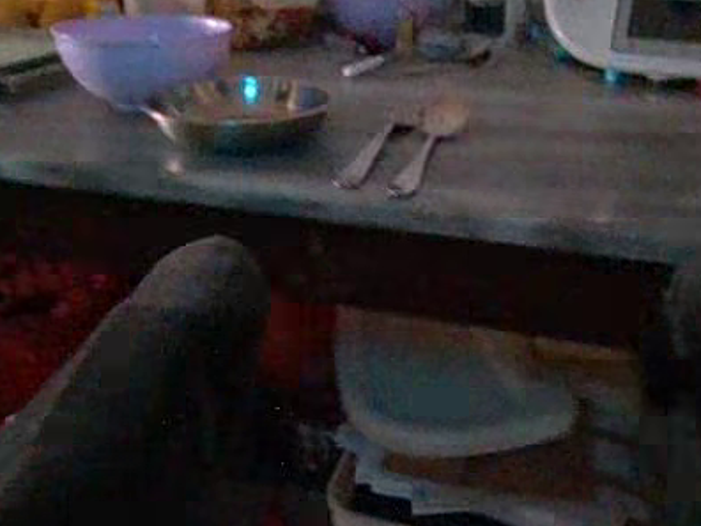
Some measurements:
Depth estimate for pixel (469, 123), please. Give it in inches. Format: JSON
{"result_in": 22.3}
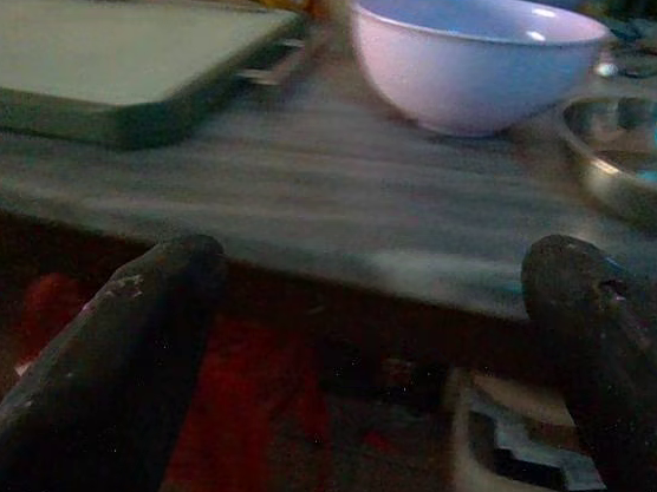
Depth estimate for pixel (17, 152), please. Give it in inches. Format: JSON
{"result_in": 9.0}
